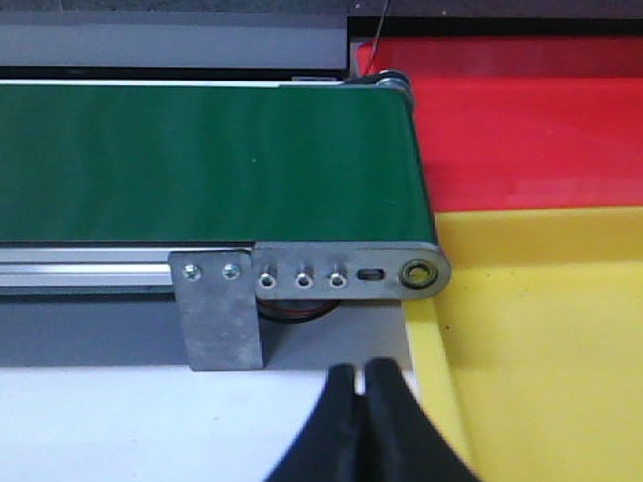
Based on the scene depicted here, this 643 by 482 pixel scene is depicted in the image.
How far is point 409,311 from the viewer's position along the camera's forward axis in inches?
11.61

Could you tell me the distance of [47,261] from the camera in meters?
0.276

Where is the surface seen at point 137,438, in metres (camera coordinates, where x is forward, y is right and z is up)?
(0.281, -0.076, -0.081)

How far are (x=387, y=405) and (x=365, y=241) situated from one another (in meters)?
0.177

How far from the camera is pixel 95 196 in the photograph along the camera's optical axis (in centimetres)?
30.0

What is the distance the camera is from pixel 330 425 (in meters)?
0.090

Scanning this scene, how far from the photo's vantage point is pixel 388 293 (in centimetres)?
27.7

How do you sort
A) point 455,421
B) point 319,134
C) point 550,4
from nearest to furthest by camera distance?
point 455,421 → point 319,134 → point 550,4

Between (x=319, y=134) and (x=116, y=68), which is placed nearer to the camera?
(x=319, y=134)

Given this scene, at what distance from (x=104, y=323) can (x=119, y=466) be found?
85 mm

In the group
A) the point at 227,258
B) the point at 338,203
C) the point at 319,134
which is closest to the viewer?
the point at 227,258

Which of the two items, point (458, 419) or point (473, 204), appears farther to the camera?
point (473, 204)

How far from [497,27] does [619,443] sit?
1.231 feet

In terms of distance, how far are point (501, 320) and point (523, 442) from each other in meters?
0.071

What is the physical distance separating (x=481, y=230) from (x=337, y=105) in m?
0.105

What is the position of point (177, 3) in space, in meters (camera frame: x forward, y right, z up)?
(0.512, -0.109, 0.180)

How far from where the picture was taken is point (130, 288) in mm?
284

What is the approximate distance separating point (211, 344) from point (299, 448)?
22.0 centimetres

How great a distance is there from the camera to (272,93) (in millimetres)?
381

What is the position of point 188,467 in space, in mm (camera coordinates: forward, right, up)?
(270, -52, -90)

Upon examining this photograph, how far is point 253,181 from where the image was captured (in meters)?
0.309

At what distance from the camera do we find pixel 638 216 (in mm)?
350
